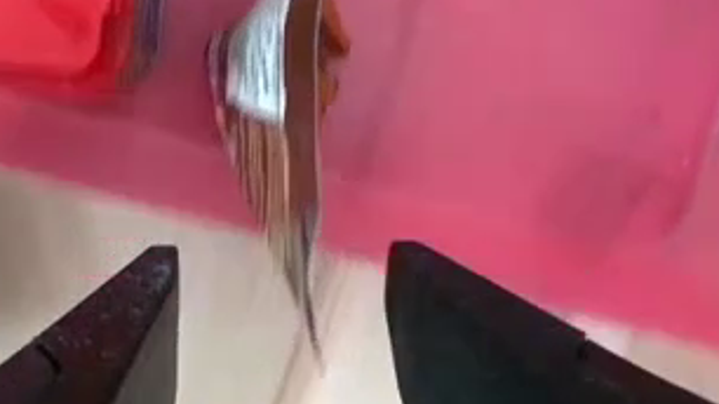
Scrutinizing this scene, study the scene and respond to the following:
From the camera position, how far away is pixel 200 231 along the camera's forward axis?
23.1 centimetres

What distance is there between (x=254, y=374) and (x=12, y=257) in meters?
0.084

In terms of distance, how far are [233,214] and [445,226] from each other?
6.5cm

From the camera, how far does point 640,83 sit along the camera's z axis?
9.74 inches

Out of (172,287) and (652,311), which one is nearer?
(172,287)

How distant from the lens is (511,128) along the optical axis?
24.3 centimetres

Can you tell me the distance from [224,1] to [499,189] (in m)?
0.101

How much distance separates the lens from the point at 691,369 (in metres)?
0.267

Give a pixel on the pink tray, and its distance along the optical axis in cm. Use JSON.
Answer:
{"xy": [633, 64], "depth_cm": 24.6}

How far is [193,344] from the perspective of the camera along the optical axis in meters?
0.236

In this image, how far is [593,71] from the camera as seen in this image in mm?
244

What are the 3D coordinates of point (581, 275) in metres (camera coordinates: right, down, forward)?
(0.067, 0.022, 0.255)

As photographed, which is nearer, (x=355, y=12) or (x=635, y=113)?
(x=355, y=12)

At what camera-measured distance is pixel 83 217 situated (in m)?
0.222

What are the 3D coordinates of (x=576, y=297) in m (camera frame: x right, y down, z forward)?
(0.065, 0.029, 0.255)

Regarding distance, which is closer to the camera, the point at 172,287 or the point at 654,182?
the point at 172,287

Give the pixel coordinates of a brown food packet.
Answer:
(292, 111)

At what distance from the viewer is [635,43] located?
0.245 metres

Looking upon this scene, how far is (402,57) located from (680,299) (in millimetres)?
116
